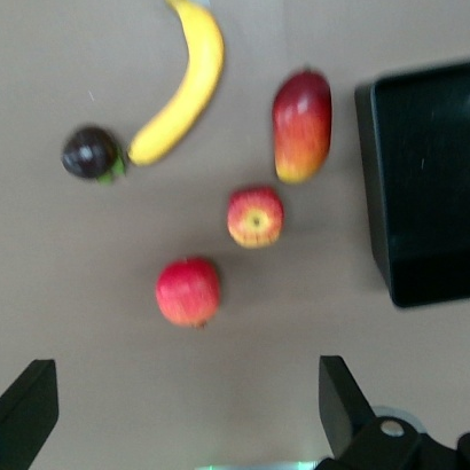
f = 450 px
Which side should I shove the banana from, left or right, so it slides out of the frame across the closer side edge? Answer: right
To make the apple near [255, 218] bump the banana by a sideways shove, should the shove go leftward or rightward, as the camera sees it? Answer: leftward
